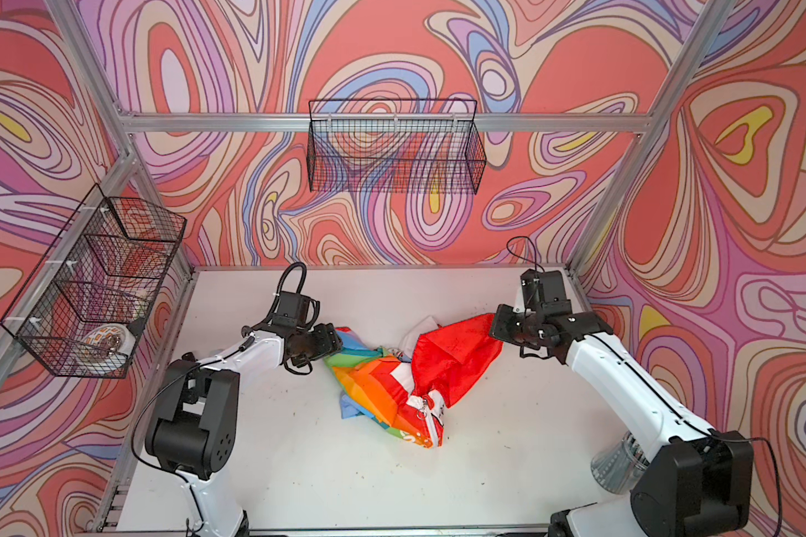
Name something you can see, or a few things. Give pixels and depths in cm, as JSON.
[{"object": "round tin in basket", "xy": [109, 344], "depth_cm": 71.7}]
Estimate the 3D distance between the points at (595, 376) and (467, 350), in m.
0.328
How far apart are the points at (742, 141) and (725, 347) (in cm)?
36.4
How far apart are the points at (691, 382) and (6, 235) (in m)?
1.268
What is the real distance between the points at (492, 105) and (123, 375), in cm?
93.0
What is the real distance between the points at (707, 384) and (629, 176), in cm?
52.0
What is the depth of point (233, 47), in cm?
81.9
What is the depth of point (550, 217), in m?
1.138
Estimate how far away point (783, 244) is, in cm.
63.9
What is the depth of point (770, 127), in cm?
66.1
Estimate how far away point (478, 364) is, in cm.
86.0
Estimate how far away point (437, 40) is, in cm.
81.8
